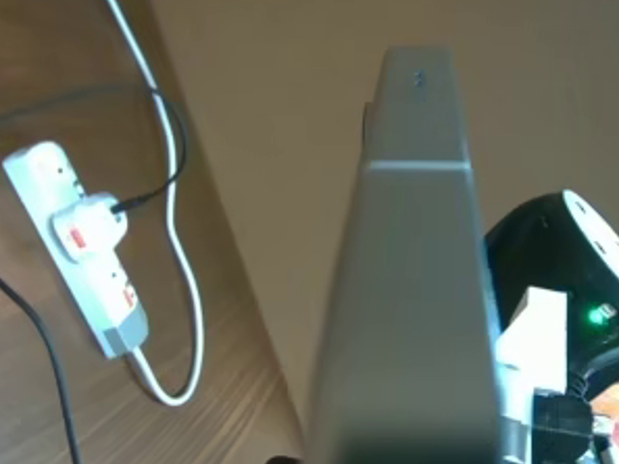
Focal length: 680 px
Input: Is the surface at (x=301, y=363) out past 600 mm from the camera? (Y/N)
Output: Y
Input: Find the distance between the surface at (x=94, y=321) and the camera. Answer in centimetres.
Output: 66 cm
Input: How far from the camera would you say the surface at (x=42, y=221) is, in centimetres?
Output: 63 cm
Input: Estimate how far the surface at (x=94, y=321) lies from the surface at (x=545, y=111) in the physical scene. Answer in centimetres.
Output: 60 cm
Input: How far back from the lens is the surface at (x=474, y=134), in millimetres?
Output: 896 mm
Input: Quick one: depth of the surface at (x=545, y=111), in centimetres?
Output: 87 cm
